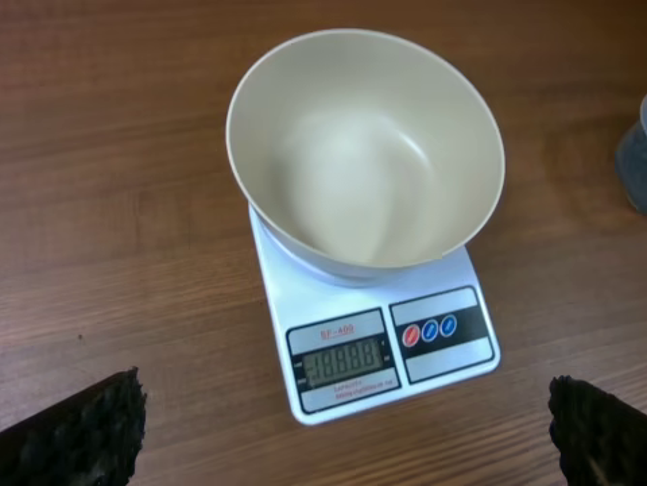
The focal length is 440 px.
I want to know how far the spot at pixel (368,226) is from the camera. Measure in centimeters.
30.9 cm

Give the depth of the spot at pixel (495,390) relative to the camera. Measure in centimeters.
30.9 cm

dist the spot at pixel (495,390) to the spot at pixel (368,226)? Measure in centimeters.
15.2 cm

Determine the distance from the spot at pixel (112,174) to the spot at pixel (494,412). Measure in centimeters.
33.3 cm

